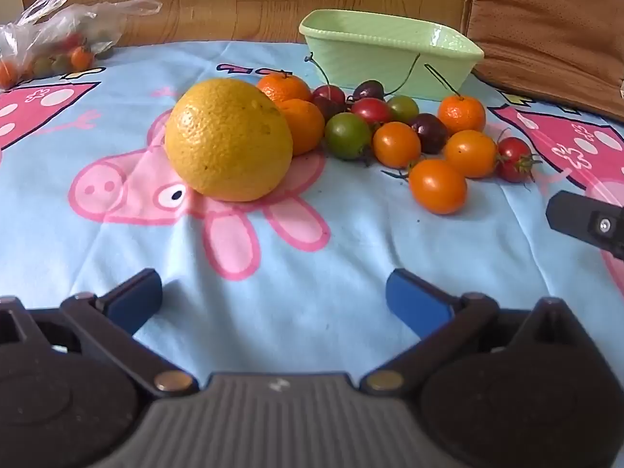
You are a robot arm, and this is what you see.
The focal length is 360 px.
**Which way must the large yellow orange located at (x=229, y=139) move to reach the brown cushion located at (x=554, y=19), left or right?**
right

**Moving the empty light green basket located at (x=390, y=57) toward the large yellow orange located at (x=229, y=139): is that a move to the left or to the right in this view?**
left

**is a 0.1 metres opening between the fingers too small for the large yellow orange located at (x=229, y=139)?**
no

**Tell me if the large yellow orange located at (x=229, y=139) is up or down from the brown cushion located at (x=554, y=19) in this photo.**
down

**Moving the large yellow orange located at (x=229, y=139) so it sits at the brown cushion located at (x=554, y=19): farther from the camera, or closer to the camera?**
farther

